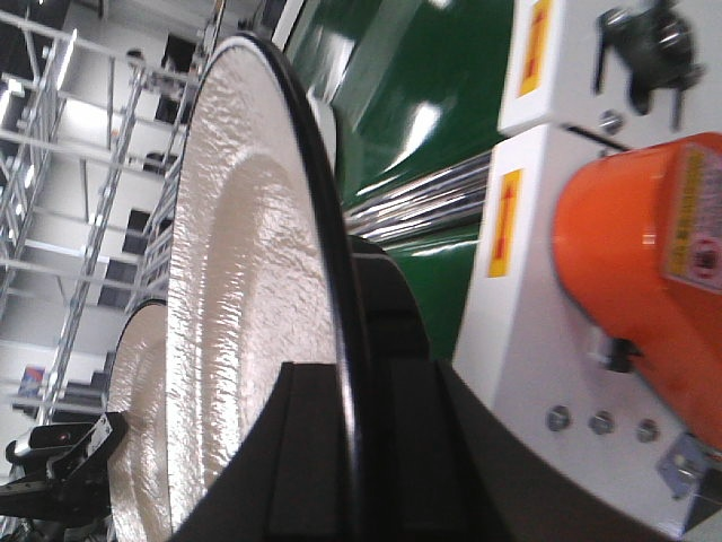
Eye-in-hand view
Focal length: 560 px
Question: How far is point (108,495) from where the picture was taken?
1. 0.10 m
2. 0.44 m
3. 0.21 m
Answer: 2

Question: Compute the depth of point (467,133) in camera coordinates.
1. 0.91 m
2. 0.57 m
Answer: 2

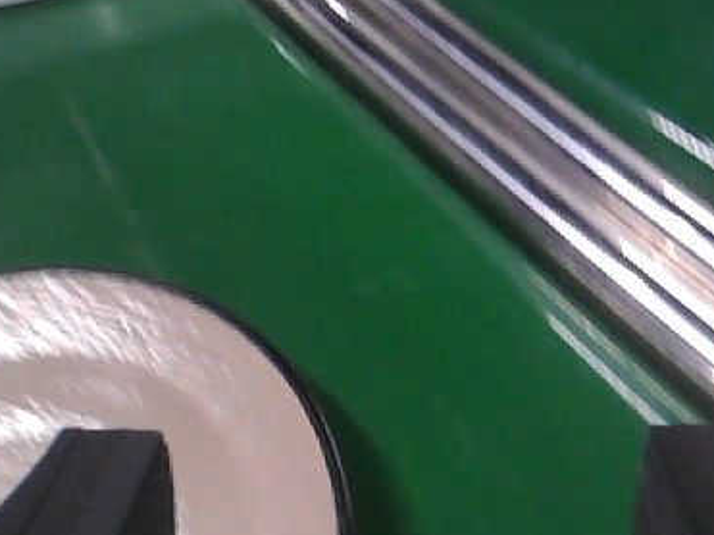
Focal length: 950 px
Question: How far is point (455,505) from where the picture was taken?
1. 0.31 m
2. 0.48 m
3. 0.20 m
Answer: 1

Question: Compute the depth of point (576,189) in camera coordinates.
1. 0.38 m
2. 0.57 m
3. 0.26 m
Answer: 1

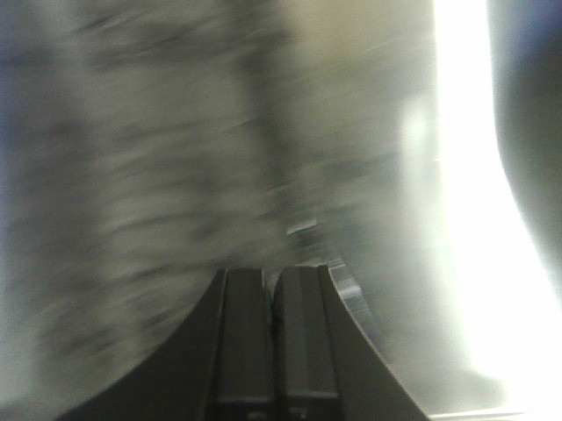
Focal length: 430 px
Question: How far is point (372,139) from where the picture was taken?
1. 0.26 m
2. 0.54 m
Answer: 1

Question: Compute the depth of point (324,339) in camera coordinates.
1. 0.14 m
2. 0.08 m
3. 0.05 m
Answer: 2

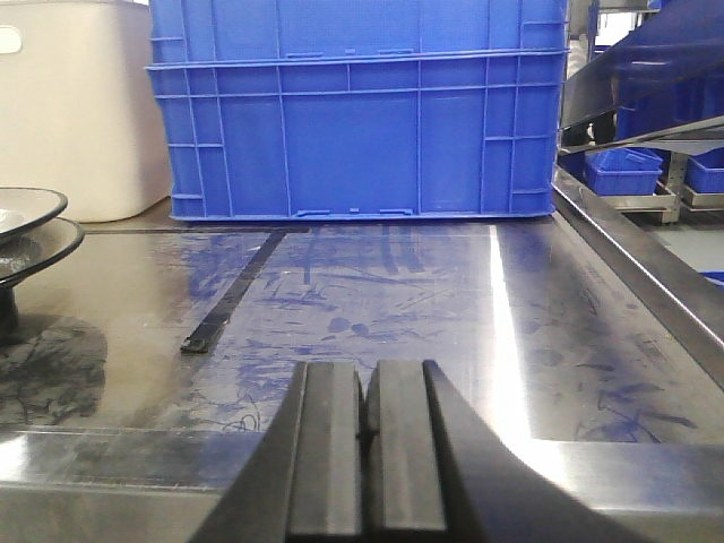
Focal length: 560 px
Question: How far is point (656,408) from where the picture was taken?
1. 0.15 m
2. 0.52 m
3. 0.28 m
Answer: 3

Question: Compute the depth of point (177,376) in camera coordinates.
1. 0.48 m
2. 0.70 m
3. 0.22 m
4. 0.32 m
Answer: 4

